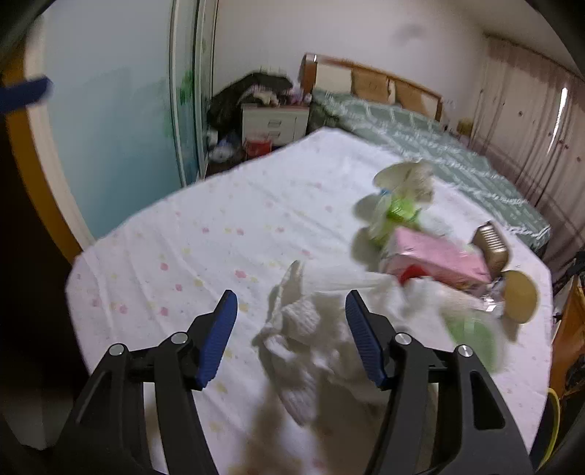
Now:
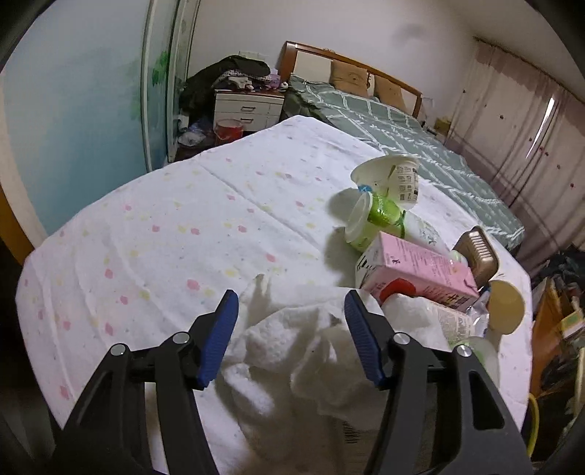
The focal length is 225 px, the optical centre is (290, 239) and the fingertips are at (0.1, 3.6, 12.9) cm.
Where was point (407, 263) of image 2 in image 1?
[420, 251]
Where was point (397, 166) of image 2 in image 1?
[412, 170]
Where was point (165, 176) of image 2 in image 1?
[209, 187]
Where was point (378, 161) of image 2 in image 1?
[396, 167]
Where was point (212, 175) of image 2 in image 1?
[251, 185]
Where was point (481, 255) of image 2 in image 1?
[493, 246]
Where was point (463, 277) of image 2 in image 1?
[475, 266]
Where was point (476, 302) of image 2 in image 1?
[491, 290]
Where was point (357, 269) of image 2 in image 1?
[380, 260]
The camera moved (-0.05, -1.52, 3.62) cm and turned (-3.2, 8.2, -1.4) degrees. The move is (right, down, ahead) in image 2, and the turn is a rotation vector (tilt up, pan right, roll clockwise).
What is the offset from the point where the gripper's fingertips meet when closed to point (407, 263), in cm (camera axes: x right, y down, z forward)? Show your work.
Match in image 1: (420, 251)
Lens distortion: too large to triangulate
Depth ~ 15.6 cm
Right of the camera ~ 9.0 cm
Down from the camera ~ 1.8 cm
From the fingertips = (right, down, depth) - fingertips = (9.0, 1.8, 15.6) - (0.1, 3.6, 12.9) = (8.9, -1.8, 2.7) cm
Would the fingertips close on that exact spot? no
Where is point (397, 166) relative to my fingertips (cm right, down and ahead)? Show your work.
Match in image 1: (412, 170)
Lens distortion: too large to triangulate
Depth ~ 22.5 cm
Right of the camera ~ 12.1 cm
Down from the camera ~ -8.3 cm
From the fingertips = (right, down, depth) - fingertips = (12.1, -8.3, 22.5) - (0.1, 3.6, 12.9) = (12.0, -11.9, 9.6) cm
Would the fingertips close on that exact spot? no
